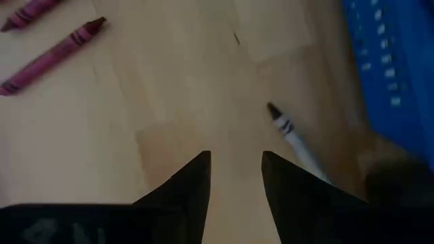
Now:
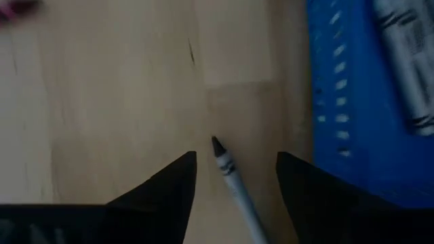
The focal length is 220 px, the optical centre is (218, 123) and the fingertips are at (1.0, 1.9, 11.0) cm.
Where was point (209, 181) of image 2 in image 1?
[271, 143]
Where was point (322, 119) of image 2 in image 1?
[367, 67]
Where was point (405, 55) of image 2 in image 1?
out of view
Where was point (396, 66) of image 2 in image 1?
out of view
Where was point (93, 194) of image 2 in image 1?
[175, 168]
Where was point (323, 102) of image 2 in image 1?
[366, 51]
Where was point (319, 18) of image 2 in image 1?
out of view
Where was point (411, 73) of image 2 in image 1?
out of view
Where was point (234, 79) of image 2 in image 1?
[277, 50]
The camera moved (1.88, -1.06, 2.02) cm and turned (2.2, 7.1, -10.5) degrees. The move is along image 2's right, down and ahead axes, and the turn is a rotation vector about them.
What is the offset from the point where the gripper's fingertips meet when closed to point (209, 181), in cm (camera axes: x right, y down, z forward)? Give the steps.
Same point in image 1: (271, 143)
Lens distortion: small
Without the rotation = (271, 143) rotated by (-2.2, -7.1, 10.5) degrees = (238, 158)
Shift in x = 238 - 209 = 29 px
Pixels from centre = 238 - 218 = 20 px
Depth = (focal length * move right - pixels from centre * move ahead) / shift = (220 * 1.88 - 20 * 2.02) / 29 = (413.6 - 40.4) / 29 = 373.2 / 29 = 12.9 cm
Right of the camera = (x - centre x) * depth / focal length = (209 - 218) * 12.9 / 220 = -0.5 cm
Down from the camera = (y - centre y) * depth / focal length = (181 - 123) * 12.9 / 220 = 3.4 cm
From the fingertips = (right, down, depth) - fingertips = (-0.5, 3.4, 12.9) - (1.0, 1.9, 11.0) = (-1.5, 1.5, 1.9) cm
Between the fingers? no
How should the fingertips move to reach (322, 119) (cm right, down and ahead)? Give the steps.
Same point in image 1: (367, 67)
Lens distortion: small
Without the rotation = (367, 67) rotated by (-2.2, -7.1, 10.5) degrees = (336, 103)
Shift in y = 103 - 119 = -16 px
Pixels from centre = 103 - 123 = -20 px
Depth = (focal length * move down - pixels from centre * move ahead) / shift = (220 * (-1.06) - (-20) * 2.02) / (-16) = (-233.2 - (-40.4)) / (-16) = -192.8 / (-16) = 12.1 cm
Right of the camera = (x - centre x) * depth / focal length = (322 - 218) * 12.1 / 220 = 5.7 cm
Down from the camera = (y - centre y) * depth / focal length = (119 - 123) * 12.1 / 220 = -0.2 cm
From the fingertips = (right, down, depth) - fingertips = (5.7, -0.2, 12.1) - (1.0, 1.9, 11.0) = (4.7, -2.1, 1.1) cm
Between the fingers? no
